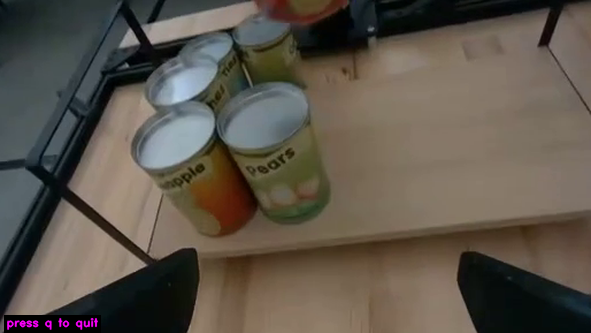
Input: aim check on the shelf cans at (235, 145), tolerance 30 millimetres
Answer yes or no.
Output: No
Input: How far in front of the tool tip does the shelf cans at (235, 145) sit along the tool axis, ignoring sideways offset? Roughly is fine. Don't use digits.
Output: One hundred fifty-nine millimetres
